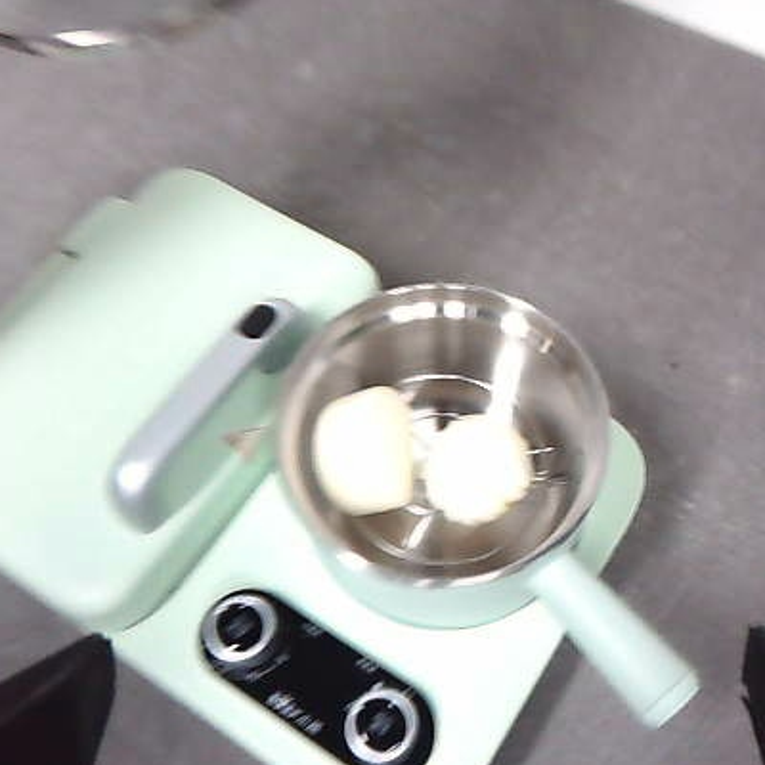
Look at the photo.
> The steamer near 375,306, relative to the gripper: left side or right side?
Left for the steamer near 375,306.
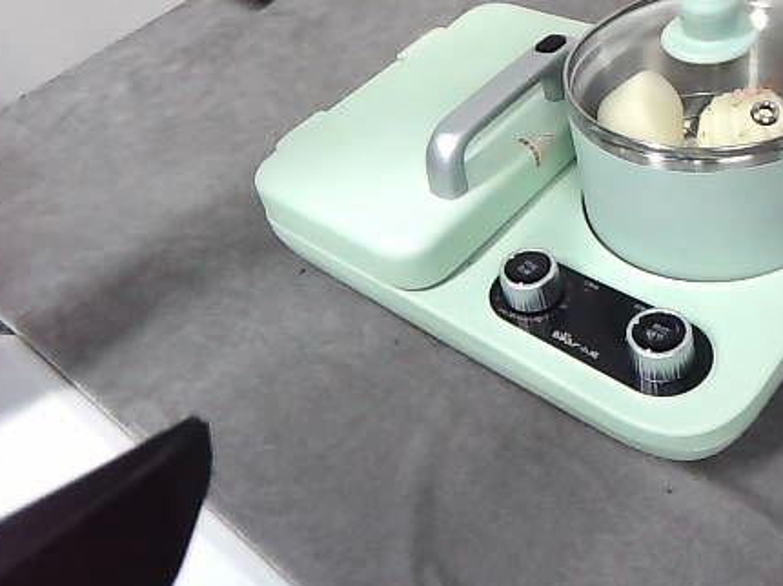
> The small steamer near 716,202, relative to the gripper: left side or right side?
Right for the small steamer near 716,202.
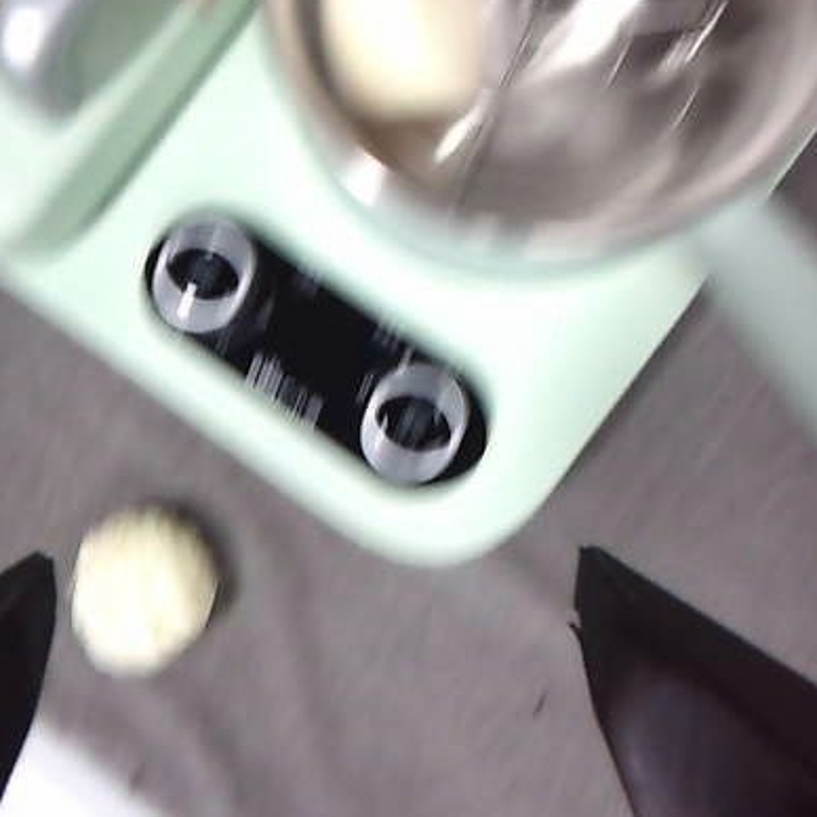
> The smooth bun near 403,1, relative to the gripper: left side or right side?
Right for the smooth bun near 403,1.
